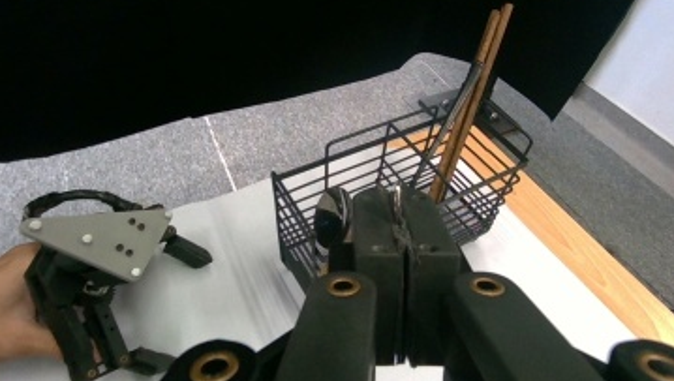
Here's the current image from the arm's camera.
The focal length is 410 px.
Question: Can you tell me whether pixel (x=166, y=53) or pixel (x=290, y=81) is closer to the camera?
Answer: Pixel (x=166, y=53), it seems.

Question: Quick one: pixel (x=573, y=263) nearer the lens than pixel (x=597, y=119)? Write 1 for yes and 0 for no.
Answer: 1

Question: What's the distance from my viewpoint to pixel (x=644, y=316)?
Answer: About 16.2 inches.

Question: How far into the scene is pixel (x=370, y=49), counting from the camera?
Answer: Around 55.6 inches.

Question: Please tell me the depth of pixel (x=109, y=254) as seen from the camera.
Answer: Roughly 10.2 inches.

Question: Not the pixel distance, the real one: how far is pixel (x=644, y=316) from pixel (x=370, y=49)?
Answer: I get 47.1 inches.

Question: Taking depth into account, what's the distance between pixel (x=109, y=254) and pixel (x=597, y=119)?
Answer: Around 74.9 inches, point to point.

Question: how far away is pixel (x=573, y=263) from pixel (x=166, y=53)
Answer: ~41.4 inches

